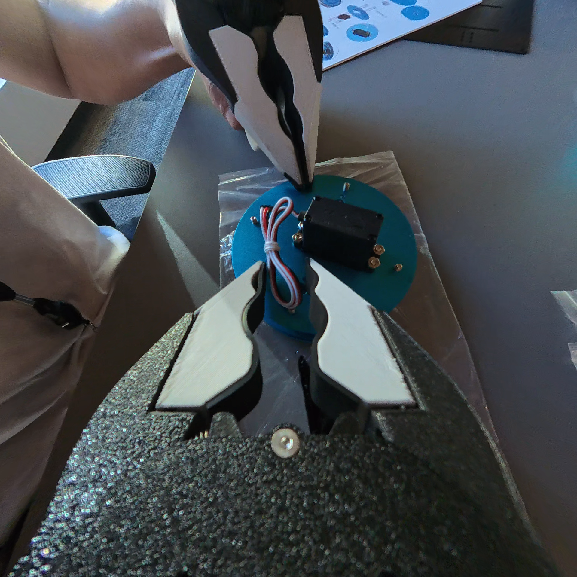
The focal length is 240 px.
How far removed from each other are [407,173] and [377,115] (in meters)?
0.084

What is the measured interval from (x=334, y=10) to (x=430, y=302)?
1.395ft

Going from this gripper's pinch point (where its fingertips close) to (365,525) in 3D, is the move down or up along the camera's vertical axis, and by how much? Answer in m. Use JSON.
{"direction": "down", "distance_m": 0.055}

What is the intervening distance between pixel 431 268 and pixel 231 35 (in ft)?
0.685

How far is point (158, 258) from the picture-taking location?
0.708 feet

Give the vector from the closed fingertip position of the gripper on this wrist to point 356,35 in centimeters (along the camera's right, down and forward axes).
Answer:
(8.8, -31.1, 16.0)

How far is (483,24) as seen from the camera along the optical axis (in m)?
0.304

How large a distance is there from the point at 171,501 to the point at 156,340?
167 millimetres

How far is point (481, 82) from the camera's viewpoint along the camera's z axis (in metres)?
0.270

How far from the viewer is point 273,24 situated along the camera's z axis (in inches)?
6.21

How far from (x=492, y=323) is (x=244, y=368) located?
0.193 meters

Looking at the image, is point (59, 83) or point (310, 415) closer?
point (310, 415)

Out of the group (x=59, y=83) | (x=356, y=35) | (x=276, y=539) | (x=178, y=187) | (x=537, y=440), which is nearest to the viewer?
(x=276, y=539)

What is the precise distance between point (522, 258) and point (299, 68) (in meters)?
0.218

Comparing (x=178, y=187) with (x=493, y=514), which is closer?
(x=493, y=514)

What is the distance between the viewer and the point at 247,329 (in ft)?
0.283

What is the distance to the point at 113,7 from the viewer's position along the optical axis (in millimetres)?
221

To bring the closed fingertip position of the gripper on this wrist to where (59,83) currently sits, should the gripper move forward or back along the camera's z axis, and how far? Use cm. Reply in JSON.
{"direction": "forward", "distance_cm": 12.9}

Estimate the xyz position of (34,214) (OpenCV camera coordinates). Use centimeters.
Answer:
(-24.9, -7.3, 23.7)

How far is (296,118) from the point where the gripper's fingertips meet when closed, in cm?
10.1

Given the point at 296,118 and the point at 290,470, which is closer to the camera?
the point at 290,470

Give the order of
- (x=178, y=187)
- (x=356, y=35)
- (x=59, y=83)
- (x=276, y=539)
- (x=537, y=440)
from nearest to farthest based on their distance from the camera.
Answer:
(x=276, y=539), (x=537, y=440), (x=178, y=187), (x=59, y=83), (x=356, y=35)

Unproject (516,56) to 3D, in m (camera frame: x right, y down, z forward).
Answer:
(0.264, -0.270, 0.281)

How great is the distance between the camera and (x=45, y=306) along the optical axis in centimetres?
23.2

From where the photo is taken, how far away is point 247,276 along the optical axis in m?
0.117

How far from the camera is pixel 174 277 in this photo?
0.681 ft

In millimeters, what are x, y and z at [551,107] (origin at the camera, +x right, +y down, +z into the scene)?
(270, -186, 249)
